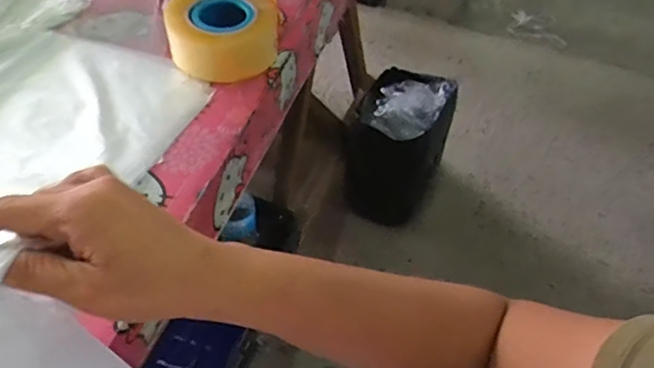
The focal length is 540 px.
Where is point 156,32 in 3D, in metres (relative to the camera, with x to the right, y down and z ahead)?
(-0.207, -0.184, 0.671)

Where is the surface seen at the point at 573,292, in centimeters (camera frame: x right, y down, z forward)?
(62.0, 27.3, 134.2)

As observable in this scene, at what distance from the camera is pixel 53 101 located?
1.909ft

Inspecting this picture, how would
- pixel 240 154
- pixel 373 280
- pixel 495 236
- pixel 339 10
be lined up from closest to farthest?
pixel 373 280, pixel 240 154, pixel 339 10, pixel 495 236

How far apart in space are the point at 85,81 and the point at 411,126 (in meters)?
0.86

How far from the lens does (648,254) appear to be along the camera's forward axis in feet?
4.99

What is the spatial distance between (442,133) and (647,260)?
0.70 metres

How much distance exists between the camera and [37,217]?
259 mm

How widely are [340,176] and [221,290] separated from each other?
1.13 m

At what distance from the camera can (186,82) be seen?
0.62 m

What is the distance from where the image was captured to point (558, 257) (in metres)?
1.54

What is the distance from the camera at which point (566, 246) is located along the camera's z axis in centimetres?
153.7

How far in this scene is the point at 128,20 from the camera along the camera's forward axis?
0.69 meters

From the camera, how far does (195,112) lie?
593 millimetres

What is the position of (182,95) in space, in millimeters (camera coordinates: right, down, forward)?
(-159, -97, 607)

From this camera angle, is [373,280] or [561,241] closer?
[373,280]

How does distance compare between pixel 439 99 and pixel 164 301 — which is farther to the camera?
pixel 439 99

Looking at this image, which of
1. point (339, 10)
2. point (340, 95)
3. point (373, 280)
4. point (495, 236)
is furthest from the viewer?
point (340, 95)

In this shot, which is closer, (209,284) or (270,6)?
(209,284)

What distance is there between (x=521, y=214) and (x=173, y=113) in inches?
47.80

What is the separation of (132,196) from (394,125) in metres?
1.10

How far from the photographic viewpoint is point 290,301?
30.7cm

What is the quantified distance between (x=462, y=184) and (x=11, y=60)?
3.866 feet
